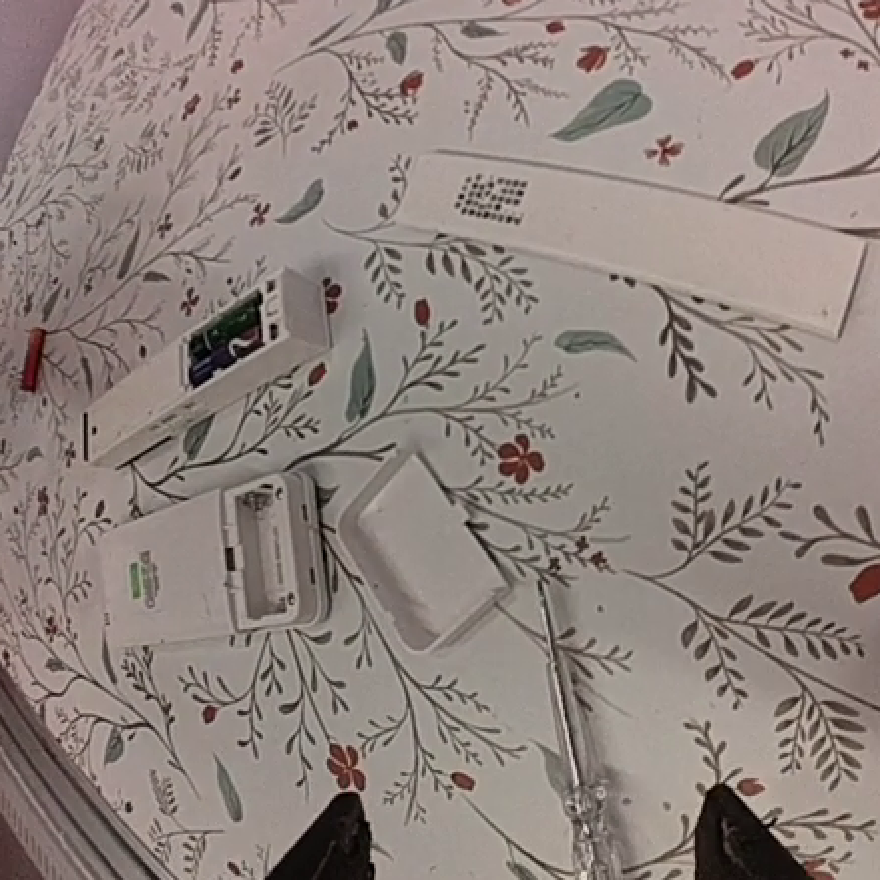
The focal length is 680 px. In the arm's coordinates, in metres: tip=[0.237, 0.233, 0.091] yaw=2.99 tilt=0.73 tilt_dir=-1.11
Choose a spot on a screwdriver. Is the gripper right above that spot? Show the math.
Screwdriver: at (596, 865)
Where the gripper would land: (678, 712)
Error right in the picture ≈ -0.023 m
Error up in the picture ≈ -0.048 m
Picture right, in the arm's axes = (cos(yaw), sin(yaw)) = (cos(2.99), sin(2.99)) = (-0.989, 0.151)
Picture up, in the arm's axes = (-sin(yaw), cos(yaw)) = (-0.151, -0.989)
Move = error right · picture right + error up · picture up = -0.023 · (-0.989, 0.151) + (-0.048) · (-0.151, -0.989) = (0.030, 0.044) m
Target = tip + move = (0.237, 0.233) + (0.030, 0.044) = (0.267, 0.277) m
Distance to move = √(0.030² + 0.044²) = 0.053 m
Lined up (within 0.02 m)? 0.053 ≥ 0.02, so no
